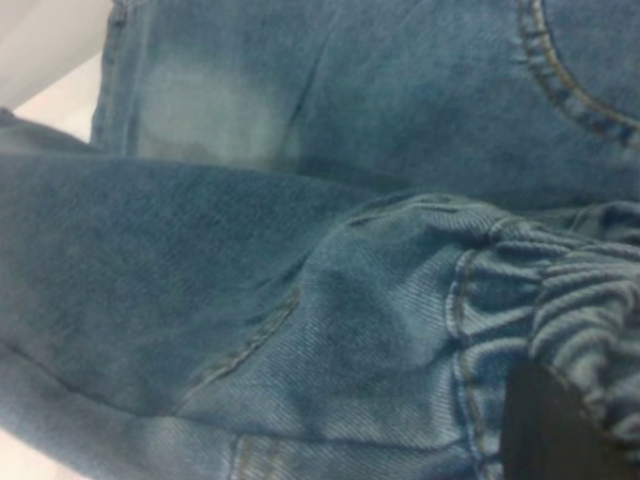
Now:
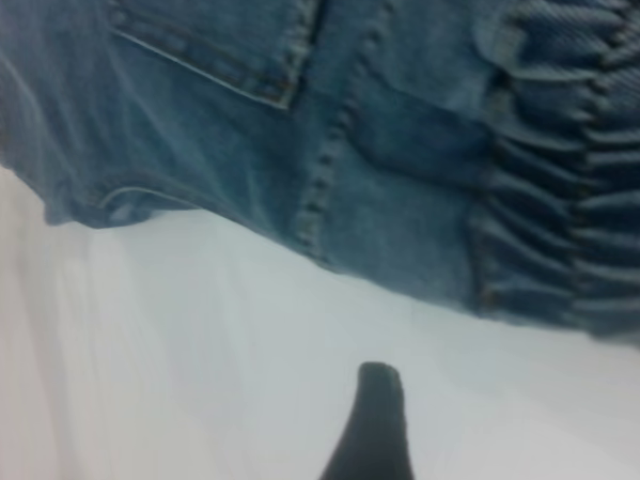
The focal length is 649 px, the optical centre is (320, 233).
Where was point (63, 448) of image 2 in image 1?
out of view
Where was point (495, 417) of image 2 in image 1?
out of view
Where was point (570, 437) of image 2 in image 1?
out of view
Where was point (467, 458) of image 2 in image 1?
out of view
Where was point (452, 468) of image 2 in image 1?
out of view
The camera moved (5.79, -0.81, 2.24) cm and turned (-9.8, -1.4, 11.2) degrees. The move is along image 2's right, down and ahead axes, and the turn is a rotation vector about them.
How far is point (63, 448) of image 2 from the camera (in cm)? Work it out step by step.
In image 1: out of view, so can't triangulate
Depth by eye: about 57.4 cm
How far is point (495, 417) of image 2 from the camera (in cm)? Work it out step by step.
In image 1: out of view, so can't triangulate
Depth by eye: about 20.7 cm
